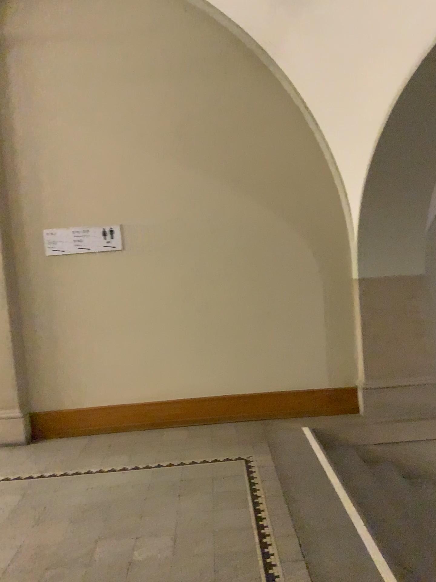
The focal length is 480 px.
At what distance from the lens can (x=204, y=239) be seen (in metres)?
4.03

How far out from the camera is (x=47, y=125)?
395 cm

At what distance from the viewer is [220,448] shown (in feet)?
11.6

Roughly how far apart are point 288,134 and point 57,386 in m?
2.87

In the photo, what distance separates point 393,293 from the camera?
13.0ft

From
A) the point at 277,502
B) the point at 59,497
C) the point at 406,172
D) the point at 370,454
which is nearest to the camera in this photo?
the point at 277,502

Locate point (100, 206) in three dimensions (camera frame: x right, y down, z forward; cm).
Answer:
(-97, -64, 400)

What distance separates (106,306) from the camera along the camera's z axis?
4.06 m

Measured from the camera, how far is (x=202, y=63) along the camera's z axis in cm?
394

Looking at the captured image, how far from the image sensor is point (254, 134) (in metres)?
3.98

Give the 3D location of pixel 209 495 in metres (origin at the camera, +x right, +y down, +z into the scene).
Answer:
(-0.05, 1.25, 2.85)

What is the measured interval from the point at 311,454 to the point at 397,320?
4.56 feet

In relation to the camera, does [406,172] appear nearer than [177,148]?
Yes

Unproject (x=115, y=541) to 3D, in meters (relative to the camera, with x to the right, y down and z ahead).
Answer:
(-0.52, 1.31, 2.46)

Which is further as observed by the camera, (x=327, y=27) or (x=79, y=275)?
(x=79, y=275)

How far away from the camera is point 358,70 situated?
2.96 meters

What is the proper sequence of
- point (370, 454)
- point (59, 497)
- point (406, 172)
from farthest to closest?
point (370, 454), point (406, 172), point (59, 497)

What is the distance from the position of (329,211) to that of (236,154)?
0.90 m

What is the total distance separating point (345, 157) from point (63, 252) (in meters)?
2.37

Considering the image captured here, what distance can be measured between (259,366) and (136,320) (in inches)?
43.7

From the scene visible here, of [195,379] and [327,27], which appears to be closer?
[327,27]

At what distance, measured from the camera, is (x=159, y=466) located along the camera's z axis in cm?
330

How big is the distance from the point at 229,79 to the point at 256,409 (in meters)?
2.75
